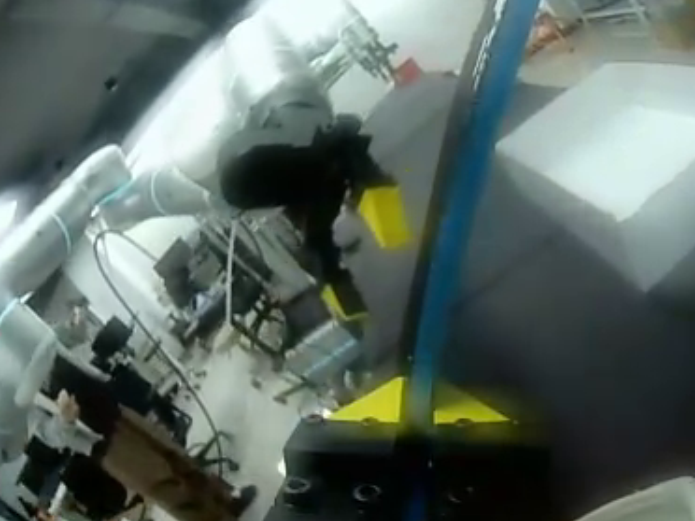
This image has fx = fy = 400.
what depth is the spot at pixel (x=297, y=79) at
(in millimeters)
355 millimeters, roughly.
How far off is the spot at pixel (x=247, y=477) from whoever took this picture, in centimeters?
About 207.9 centimeters from the camera.
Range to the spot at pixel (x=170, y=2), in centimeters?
Looks like 322.5 centimeters.
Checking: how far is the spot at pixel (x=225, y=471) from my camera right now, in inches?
Close to 90.9 inches.
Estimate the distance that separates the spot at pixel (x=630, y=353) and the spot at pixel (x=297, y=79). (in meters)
That's roughly 0.417 meters.
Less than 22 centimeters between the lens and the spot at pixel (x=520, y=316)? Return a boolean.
false
